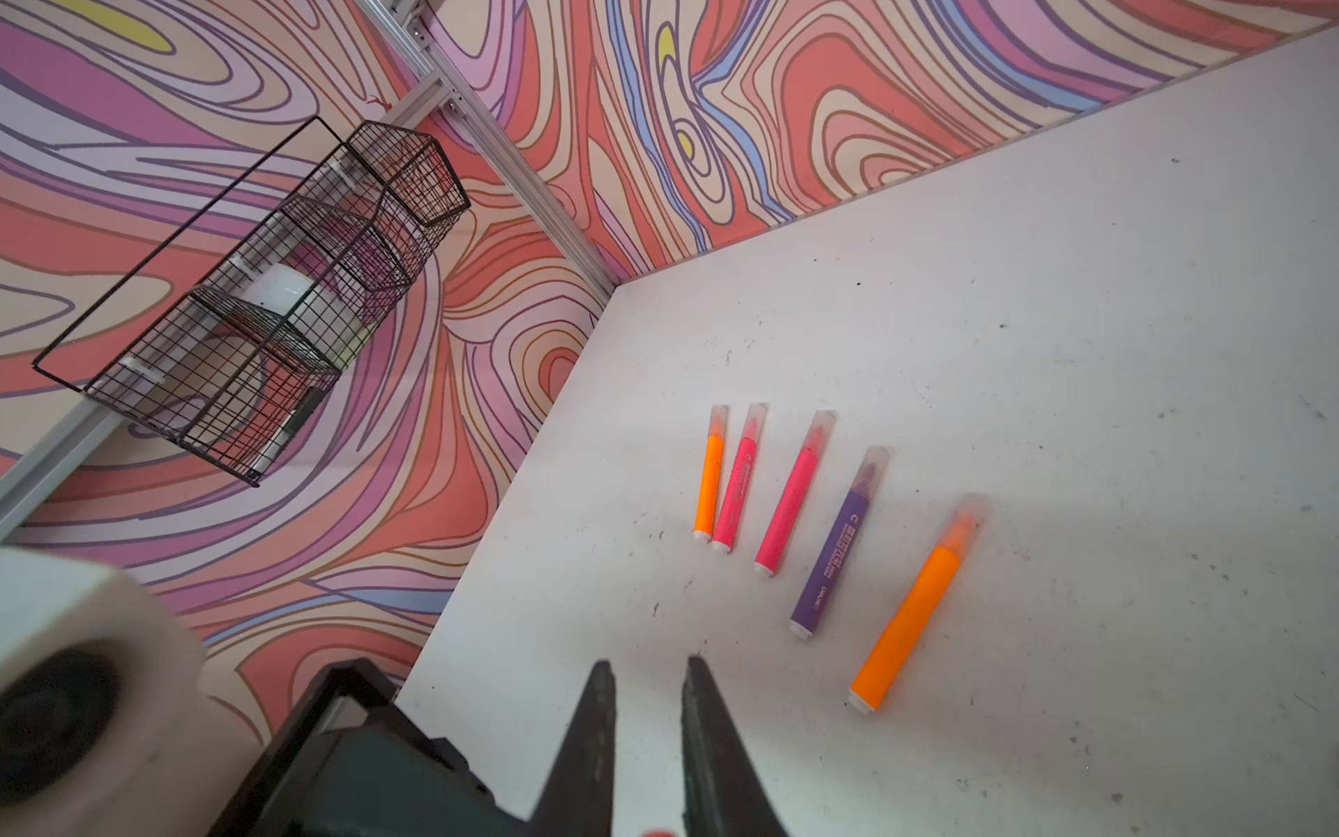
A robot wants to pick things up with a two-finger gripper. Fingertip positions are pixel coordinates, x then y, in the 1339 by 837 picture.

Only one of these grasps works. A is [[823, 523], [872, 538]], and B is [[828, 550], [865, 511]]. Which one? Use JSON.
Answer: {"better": "A", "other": "too_narrow"}

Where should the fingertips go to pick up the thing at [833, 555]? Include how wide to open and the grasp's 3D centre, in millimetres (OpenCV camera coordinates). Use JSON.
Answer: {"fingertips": [[806, 524], [887, 548]], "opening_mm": 59, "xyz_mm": [140, 77, 330]}

